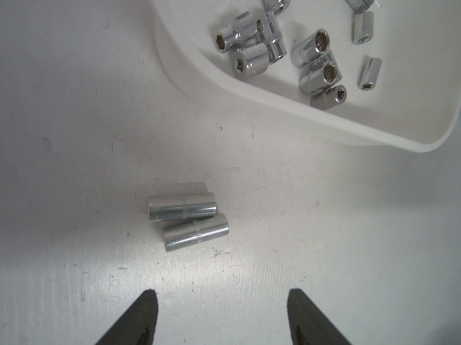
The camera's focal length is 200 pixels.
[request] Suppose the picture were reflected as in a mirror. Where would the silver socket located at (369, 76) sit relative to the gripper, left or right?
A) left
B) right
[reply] A
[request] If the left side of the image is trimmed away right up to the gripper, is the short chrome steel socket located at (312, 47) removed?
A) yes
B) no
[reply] B
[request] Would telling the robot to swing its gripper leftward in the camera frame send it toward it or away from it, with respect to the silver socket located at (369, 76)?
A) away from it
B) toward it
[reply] A
